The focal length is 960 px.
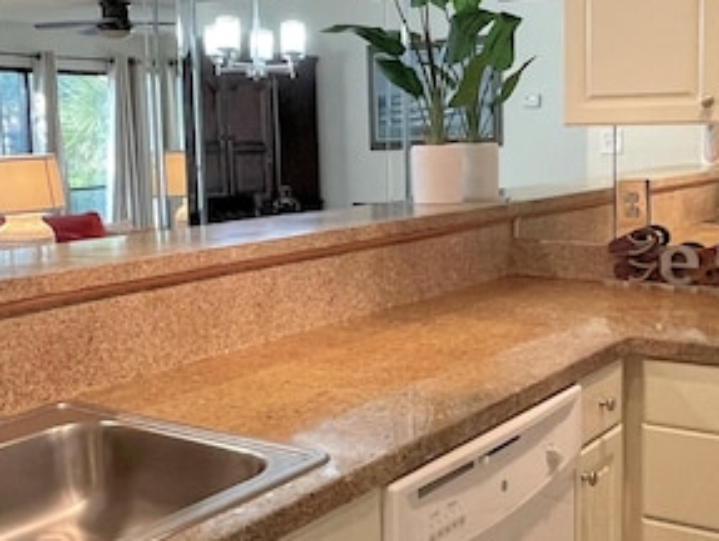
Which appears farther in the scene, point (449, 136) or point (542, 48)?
point (542, 48)

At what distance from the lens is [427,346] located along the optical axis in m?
1.82

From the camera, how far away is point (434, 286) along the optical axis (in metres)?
2.34

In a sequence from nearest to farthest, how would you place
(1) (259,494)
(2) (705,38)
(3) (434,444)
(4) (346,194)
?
1. (1) (259,494)
2. (3) (434,444)
3. (2) (705,38)
4. (4) (346,194)

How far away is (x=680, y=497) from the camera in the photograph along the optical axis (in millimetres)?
1830

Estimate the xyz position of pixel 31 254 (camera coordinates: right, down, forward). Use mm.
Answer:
(-586, -31, 1818)

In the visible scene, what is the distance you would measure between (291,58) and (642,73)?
8.70ft

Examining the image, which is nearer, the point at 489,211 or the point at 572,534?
the point at 572,534

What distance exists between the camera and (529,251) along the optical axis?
2.59m

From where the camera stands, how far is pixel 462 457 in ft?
4.47

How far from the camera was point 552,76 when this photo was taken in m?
4.06

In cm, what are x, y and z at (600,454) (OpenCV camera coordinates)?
(46, 35, 179)

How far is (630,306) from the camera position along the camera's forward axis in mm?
2137

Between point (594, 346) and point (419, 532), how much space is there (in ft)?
2.04

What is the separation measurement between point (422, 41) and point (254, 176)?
7.89ft

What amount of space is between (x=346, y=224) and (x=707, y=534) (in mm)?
997

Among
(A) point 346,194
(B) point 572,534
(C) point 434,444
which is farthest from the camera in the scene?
(A) point 346,194

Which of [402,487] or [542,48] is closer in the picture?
[402,487]

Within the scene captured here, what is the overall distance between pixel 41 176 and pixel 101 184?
411 centimetres

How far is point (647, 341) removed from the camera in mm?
1817

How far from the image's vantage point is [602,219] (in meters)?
2.72

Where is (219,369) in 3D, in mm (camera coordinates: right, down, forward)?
(-238, 171, 1711)

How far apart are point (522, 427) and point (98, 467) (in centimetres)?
63
